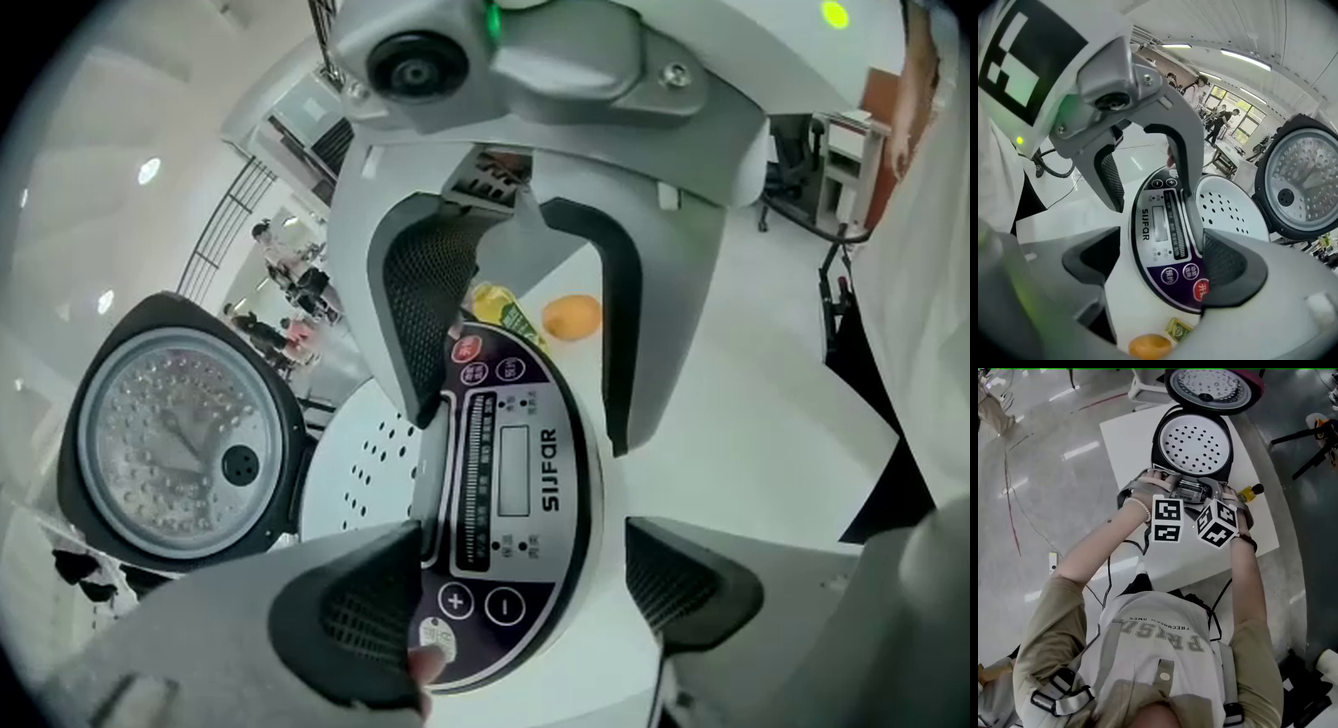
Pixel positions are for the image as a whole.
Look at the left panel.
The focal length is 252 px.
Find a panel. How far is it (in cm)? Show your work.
Location: (507, 480)
Edges: (513, 427), (513, 515)
Apparent size = 515 - 427 = 88 px
Real size: about 3.9 cm
Distance = focal length * real size / apparent size = 252 * 3.9 / 88 = 11.2 cm
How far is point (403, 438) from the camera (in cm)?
25.1
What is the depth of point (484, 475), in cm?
10.6
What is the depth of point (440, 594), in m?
0.087
